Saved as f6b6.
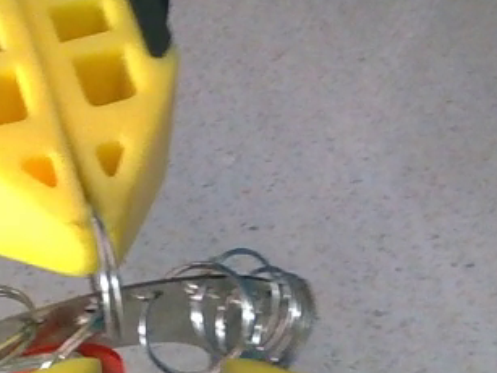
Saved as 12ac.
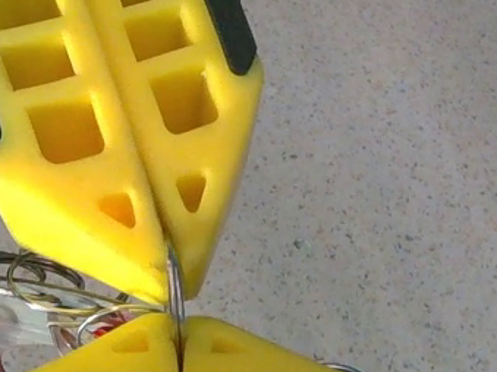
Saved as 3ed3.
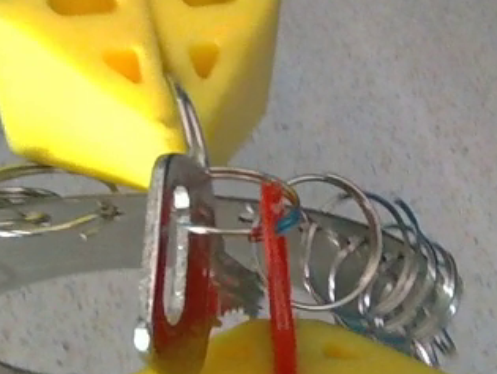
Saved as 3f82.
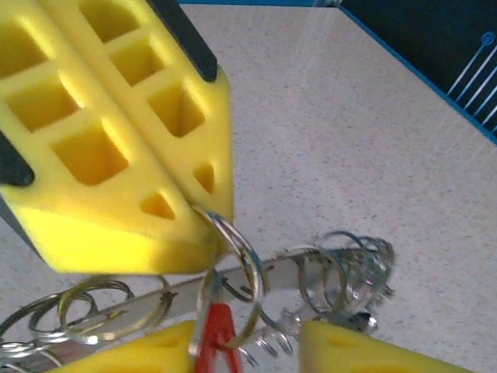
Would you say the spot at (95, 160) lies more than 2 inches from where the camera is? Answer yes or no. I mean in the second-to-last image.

Yes

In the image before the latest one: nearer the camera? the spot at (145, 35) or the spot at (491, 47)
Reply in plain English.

Closer: the spot at (145, 35)

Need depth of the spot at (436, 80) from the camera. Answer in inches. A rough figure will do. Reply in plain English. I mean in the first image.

Close to 22 inches.

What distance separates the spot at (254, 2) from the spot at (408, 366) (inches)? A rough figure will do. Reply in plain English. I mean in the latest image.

approx 29 inches

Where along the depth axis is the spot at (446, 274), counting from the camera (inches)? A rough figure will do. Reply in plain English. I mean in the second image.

I'd estimate 14 inches.

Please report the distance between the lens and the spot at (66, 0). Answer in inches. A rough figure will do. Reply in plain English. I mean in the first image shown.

Its depth is about 4 inches.

